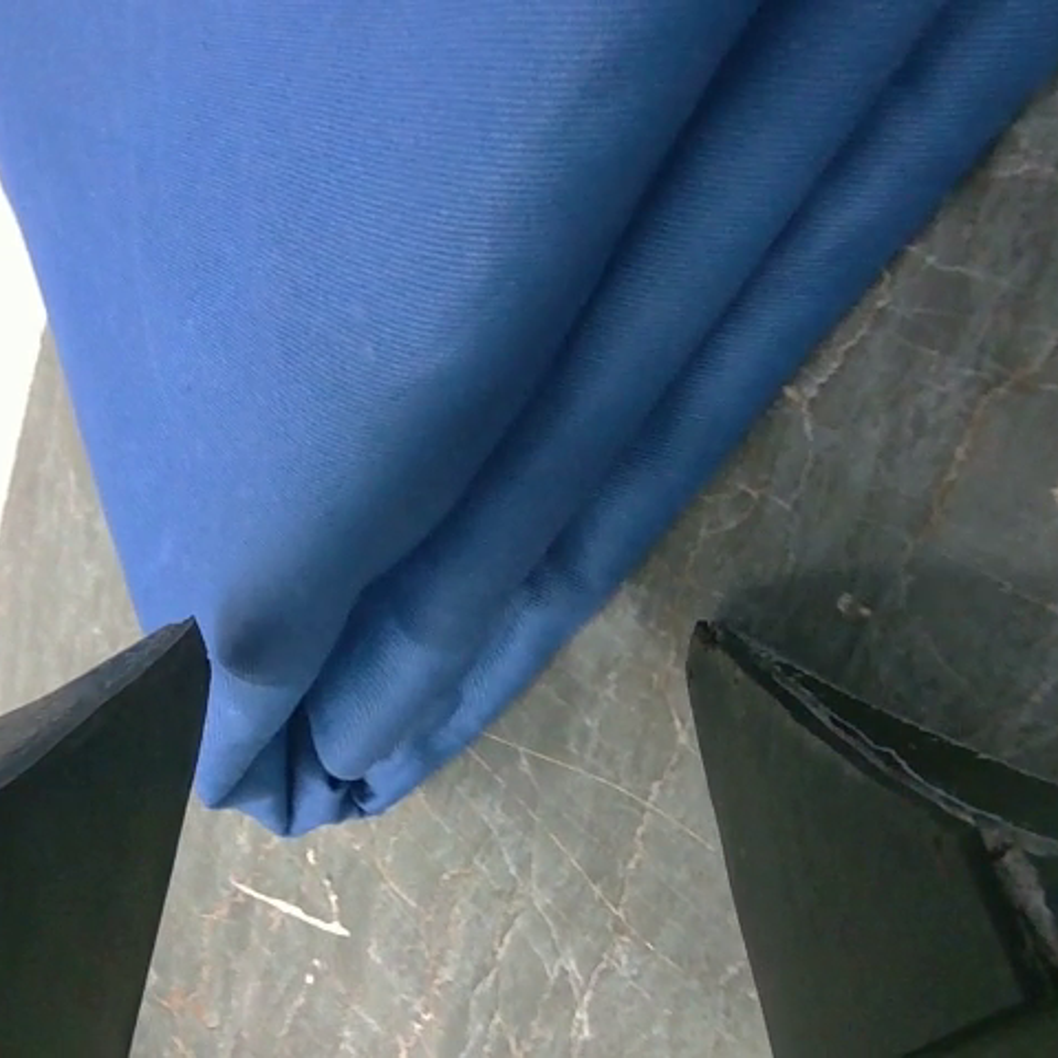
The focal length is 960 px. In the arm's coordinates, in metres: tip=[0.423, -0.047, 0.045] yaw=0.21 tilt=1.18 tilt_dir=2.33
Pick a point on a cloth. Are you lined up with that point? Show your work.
Cloth: pixel (457, 247)
Where the gripper would land if it went straight down: (548, 632)
Offset right in the picture ≈ 0.033 m, after correcting for the viewing angle (in raw pixels, the point is left of the landing spot)
Offset up in the picture ≈ 0.049 m
Picture right, in the arm's axes = (cos(yaw), sin(yaw)) = (cos(0.21), sin(0.21)) = (0.978, 0.208)
Picture up, in the arm's axes = (-sin(yaw), cos(yaw)) = (-0.208, 0.978)
Move = offset right * picture right + offset up * picture up = 0.033 * (0.978, 0.208) + 0.049 * (-0.208, 0.978) = (0.022, 0.055) m
Target = tip + move = (0.423, -0.047) + (0.022, 0.055) = (0.445, 0.008) m
Length of the move = sqrt(0.022^2 + 0.055^2) = 0.059 m
Lined up (within 0.02 m)? 0.059 >= 0.02, so no
